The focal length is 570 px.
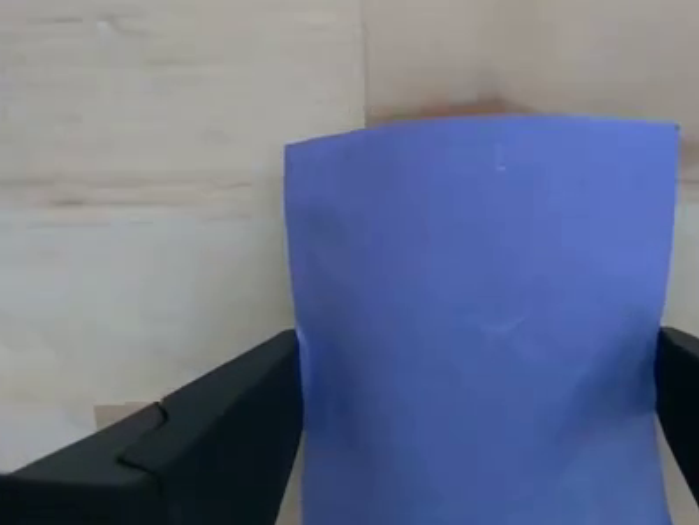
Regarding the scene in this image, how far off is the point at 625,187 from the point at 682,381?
0.03 metres

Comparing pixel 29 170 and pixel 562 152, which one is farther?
pixel 29 170

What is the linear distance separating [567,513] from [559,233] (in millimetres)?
52

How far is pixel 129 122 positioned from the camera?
11.0cm

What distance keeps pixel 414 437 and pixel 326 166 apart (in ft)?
0.16

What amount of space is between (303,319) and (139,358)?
0.114 ft

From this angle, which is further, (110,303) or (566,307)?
(110,303)

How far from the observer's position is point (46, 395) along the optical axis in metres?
0.12

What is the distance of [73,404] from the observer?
0.12 metres

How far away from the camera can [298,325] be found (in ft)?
0.35

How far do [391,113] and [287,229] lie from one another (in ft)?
0.09

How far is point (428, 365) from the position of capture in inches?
3.80

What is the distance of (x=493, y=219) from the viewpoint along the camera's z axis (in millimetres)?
93

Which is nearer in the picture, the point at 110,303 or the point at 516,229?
the point at 516,229

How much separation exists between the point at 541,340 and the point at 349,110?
0.05 m

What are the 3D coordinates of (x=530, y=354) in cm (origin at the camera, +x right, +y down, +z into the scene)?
(3.2, 1.6, 9.6)

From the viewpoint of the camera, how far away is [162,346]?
116 millimetres

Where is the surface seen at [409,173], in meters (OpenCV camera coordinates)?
(0.010, -0.015, 0.094)

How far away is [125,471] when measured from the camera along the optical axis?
0.06 metres

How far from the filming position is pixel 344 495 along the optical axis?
10.6 centimetres

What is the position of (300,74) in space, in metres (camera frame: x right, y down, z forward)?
(-0.008, -0.033, 0.104)
